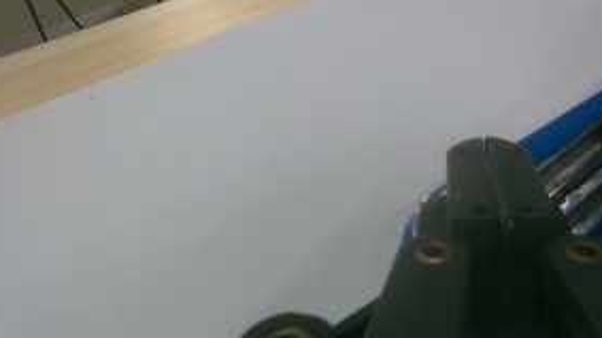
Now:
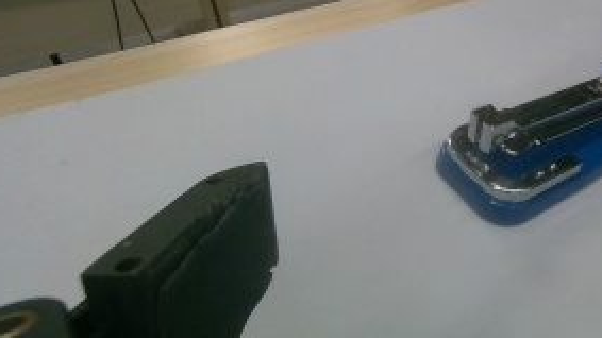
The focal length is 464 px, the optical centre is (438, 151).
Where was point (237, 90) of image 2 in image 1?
[79, 144]
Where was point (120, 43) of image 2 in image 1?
[41, 35]
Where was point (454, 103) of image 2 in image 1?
[422, 128]
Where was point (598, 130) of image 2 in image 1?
out of view
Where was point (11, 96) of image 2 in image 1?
out of view
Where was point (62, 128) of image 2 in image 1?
out of view
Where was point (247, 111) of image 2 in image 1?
[91, 184]
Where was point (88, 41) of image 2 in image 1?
[3, 36]
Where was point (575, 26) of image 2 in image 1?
out of view
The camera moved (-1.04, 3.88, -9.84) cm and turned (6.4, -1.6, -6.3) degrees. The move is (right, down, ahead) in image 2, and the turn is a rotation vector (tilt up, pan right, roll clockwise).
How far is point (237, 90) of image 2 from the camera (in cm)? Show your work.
In image 1: (79, 144)
Lens distortion: small
With the camera's turn undone = (79, 144) rotated by (-6.4, 1.6, 6.3) degrees = (99, 158)
Shift in x = 99 - 237 = -138 px
Pixels from centre = 99 - 438 = -339 px
Depth = (focal length * move right - pixels from centre * move ahead) / shift = (464 * (-1.04) - (-339) * (-9.84)) / (-138) = (-482.56 - 3335.76) / (-138) = -3818.32 / (-138) = 27.7 cm
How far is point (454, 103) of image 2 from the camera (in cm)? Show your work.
In image 1: (422, 128)
Lens distortion: small
With the camera's turn undone = (422, 128) rotated by (-6.4, 1.6, 6.3) degrees = (435, 179)
Shift in y = 179 - 103 = 76 px
Pixels from centre = 179 - 151 = 28 px
Depth = (focal length * move down - pixels from centre * move ahead) / shift = (464 * 3.88 - 28 * (-9.84)) / 76 = (1800.32 - (-275.52)) / 76 = 2075.84 / 76 = 27.3 cm
